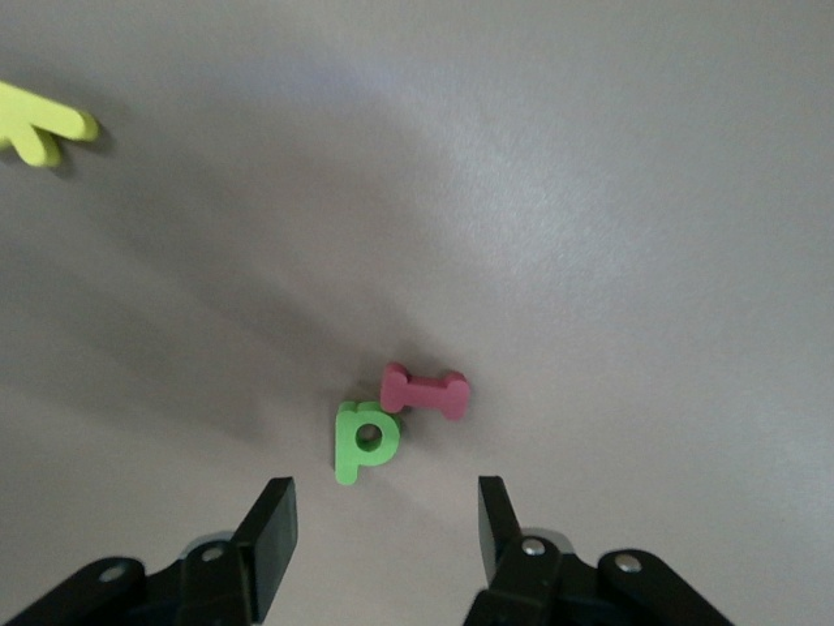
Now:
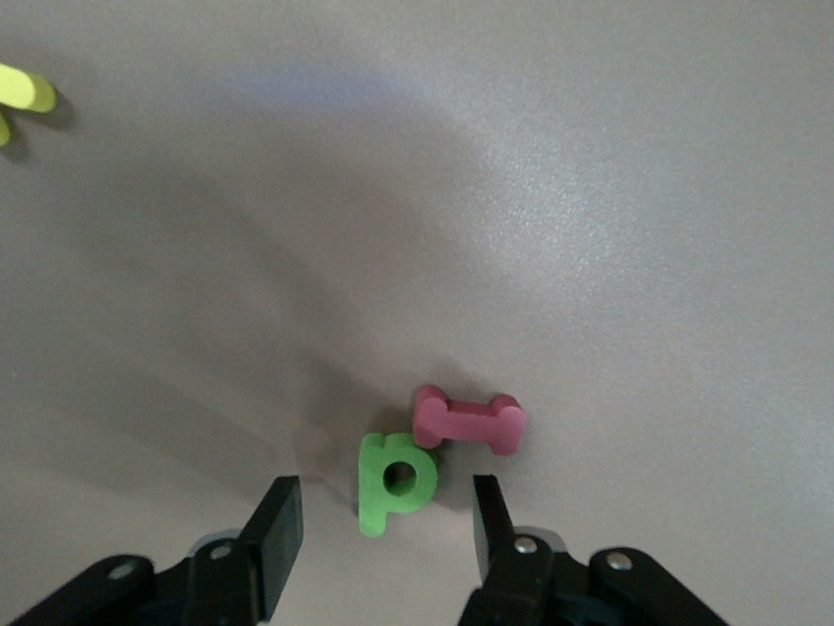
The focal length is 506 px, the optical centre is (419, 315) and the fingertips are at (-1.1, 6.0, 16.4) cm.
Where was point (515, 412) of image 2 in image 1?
[462, 386]
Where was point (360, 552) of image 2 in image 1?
[336, 498]
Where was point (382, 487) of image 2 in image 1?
[354, 444]
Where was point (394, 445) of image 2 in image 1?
[364, 410]
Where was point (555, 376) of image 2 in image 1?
[496, 355]
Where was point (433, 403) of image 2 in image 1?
[396, 377]
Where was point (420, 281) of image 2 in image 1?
[389, 267]
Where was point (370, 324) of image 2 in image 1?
[346, 305]
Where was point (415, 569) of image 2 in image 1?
[381, 513]
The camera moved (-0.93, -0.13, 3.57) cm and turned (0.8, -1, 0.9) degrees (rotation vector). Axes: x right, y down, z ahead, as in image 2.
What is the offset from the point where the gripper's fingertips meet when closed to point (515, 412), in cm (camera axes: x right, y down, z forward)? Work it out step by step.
Same point in image 1: (462, 386)
Lens distortion: small
With the camera's turn undone = (462, 386) rotated by (-0.8, 1, -0.9) degrees = (472, 393)
Parallax in x = 472 - 515 = -43 px
Pixels from centre = 472 - 419 = 53 px
Depth = (focal length · move right - pixels from centre · move ahead) / parallax = (506 · (-0.93) - 53 · 3.57) / (-43) = (-470.58 - 189.21) / (-43) = -659.79 / (-43) = 15.3 cm
Right of the camera = (x - centre x) · depth / focal length = (515 - 419) · 15.3 / 506 = 2.9 cm
Down from the camera = (y - centre y) · depth / focal length = (412 - 315) · 15.3 / 506 = 2.9 cm
From the fingertips = (right, down, depth) - fingertips = (2.9, 2.9, 15.3) - (-1.1, 6.0, 16.4) = (4.0, -3.1, -1.1) cm
Is that point where the fingertips would close? no
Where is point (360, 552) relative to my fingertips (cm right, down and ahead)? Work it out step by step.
Same point in image 1: (336, 498)
Lens distortion: small
With the camera's turn undone = (336, 498) rotated by (-0.8, 1, -0.9) degrees = (348, 507)
Parallax in y = 507 - 552 = -45 px
Pixels from centre = 507 - 315 = 192 px
Depth = (focal length · move down - pixels from centre · move ahead) / parallax = (506 · (-0.13) - 192 · 3.57) / (-45) = (-65.78 - 685.44) / (-45) = -751.22 / (-45) = 16.7 cm
Right of the camera = (x - centre x) · depth / focal length = (360 - 419) · 16.7 / 506 = -1.9 cm
Down from the camera = (y - centre y) · depth / focal length = (552 - 315) · 16.7 / 506 = 7.8 cm
From the fingertips = (right, down, depth) - fingertips = (-1.9, 7.8, 16.7) - (-1.1, 6.0, 16.4) = (-0.8, 1.8, 0.3) cm
Is that point where the fingertips would close? no
